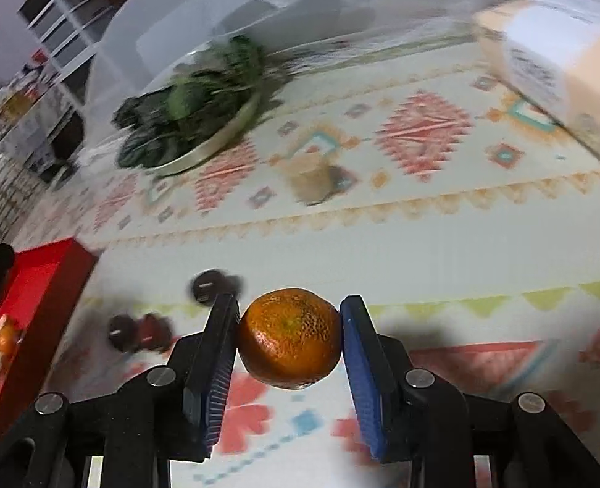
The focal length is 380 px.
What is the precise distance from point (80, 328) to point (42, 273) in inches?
6.75

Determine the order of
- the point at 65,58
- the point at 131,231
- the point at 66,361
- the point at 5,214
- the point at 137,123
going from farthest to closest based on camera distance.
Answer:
the point at 65,58
the point at 5,214
the point at 137,123
the point at 131,231
the point at 66,361

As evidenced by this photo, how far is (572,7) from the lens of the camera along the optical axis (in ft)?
0.540

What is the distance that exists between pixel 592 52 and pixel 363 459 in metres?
0.239

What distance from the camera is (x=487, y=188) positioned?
0.205 meters

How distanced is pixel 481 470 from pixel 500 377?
0.042m

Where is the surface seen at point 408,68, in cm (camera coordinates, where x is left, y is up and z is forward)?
(-10.5, 16.4, 32.3)

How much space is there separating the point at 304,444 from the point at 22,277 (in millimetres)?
491

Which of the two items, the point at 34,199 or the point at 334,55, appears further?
the point at 34,199

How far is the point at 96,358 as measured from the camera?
0.270 m

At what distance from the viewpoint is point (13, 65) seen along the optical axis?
1465mm

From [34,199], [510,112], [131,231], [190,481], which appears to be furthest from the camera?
[34,199]

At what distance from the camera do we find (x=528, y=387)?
0.440 ft

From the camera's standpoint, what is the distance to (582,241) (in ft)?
0.510

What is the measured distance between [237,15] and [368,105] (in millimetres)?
313

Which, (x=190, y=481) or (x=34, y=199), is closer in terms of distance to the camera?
(x=190, y=481)

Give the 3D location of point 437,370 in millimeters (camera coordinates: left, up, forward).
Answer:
(-63, -59, 160)

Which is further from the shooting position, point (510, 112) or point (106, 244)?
point (106, 244)

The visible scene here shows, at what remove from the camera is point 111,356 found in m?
0.263

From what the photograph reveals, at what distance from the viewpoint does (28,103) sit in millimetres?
1339

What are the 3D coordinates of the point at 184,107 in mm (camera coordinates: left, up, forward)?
(120, 140, 362)

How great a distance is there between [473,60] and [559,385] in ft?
0.911

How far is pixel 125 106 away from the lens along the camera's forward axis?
438 millimetres
